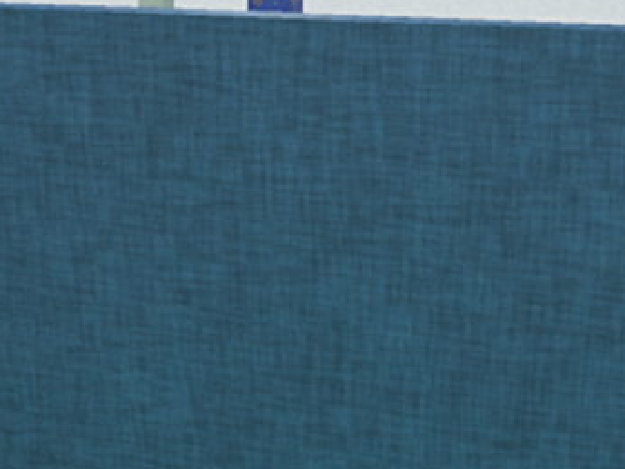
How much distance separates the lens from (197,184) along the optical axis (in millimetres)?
697

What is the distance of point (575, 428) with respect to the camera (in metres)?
0.67

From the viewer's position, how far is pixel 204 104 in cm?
68.1

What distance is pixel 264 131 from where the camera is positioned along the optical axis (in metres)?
0.67

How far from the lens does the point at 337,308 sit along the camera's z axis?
69.2cm

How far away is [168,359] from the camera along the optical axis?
739 millimetres

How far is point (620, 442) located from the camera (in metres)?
0.66

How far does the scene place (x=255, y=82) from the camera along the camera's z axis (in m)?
0.67
